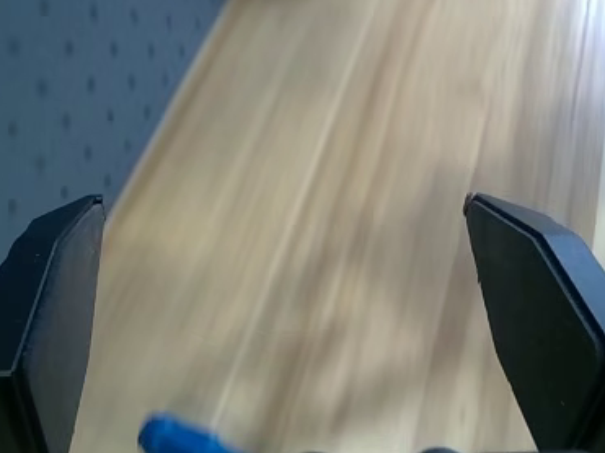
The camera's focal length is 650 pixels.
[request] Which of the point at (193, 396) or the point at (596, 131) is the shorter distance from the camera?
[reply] the point at (193, 396)
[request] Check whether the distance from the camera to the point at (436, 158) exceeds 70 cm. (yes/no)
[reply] no
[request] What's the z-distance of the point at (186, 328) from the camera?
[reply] 31.2 cm
